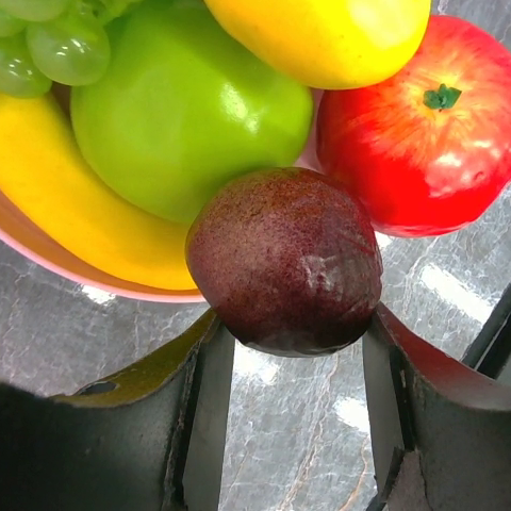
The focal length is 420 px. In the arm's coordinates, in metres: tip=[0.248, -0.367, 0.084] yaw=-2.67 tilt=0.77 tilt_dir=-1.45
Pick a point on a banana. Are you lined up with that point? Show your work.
Banana: at (23, 146)
Spot straight below the gripper: (300, 309)
Offset right in the picture ≈ -0.089 m
Offset up in the picture ≈ 0.058 m
Picture right, in the arm's axes = (cos(yaw), sin(yaw)) = (cos(-2.67), sin(-2.67)) = (-0.891, -0.454)
Picture up, in the arm's axes = (-sin(yaw), cos(yaw)) = (0.454, -0.891)
Move = offset right × picture right + offset up × picture up = -0.089 × (-0.891, -0.454) + 0.058 × (0.454, -0.891) = (0.106, -0.011) m
Goal = tip + move = (0.248, -0.367) + (0.106, -0.011) = (0.354, -0.378) m
Length of the move = √(0.106² + (-0.011)²) = 0.107 m
Lined up (within 0.02 m)? 0.107 ≥ 0.02, so no
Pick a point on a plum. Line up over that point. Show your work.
Plum: at (283, 256)
Spot straight below the gripper: (300, 309)
Offset right in the picture ≈ -0.017 m
Offset up in the picture ≈ 0.027 m
Picture right, in the arm's axes = (cos(yaw), sin(yaw)) = (cos(-2.67), sin(-2.67)) = (-0.891, -0.454)
Picture up, in the arm's axes = (-sin(yaw), cos(yaw)) = (0.454, -0.891)
Move = offset right × picture right + offset up × picture up = -0.017 × (-0.891, -0.454) + 0.027 × (0.454, -0.891) = (0.027, -0.016) m
Goal = tip + move = (0.248, -0.367) + (0.027, -0.016) = (0.275, -0.383) m
Length of the move = √(0.027² + (-0.016)²) = 0.031 m
Lined up to begin with (within 0.02 m)? 0.031 ≥ 0.02, so no
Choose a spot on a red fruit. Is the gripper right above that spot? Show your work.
Red fruit: at (428, 160)
Spot straight below the gripper: (300, 309)
Offset right in the picture ≈ 0.035 m
Offset up in the picture ≈ 0.051 m
Picture right, in the arm's axes = (cos(yaw), sin(yaw)) = (cos(-2.67), sin(-2.67)) = (-0.891, -0.454)
Picture up, in the arm's axes = (-sin(yaw), cos(yaw)) = (0.454, -0.891)
Move = offset right × picture right + offset up × picture up = 0.035 × (-0.891, -0.454) + 0.051 × (0.454, -0.891) = (-0.008, -0.061) m
Goal = tip + move = (0.248, -0.367) + (-0.008, -0.061) = (0.240, -0.428) m
Length of the move = √((-0.008)² + (-0.061)²) = 0.062 m
Lined up (within 0.02 m)? 0.062 ≥ 0.02, so no
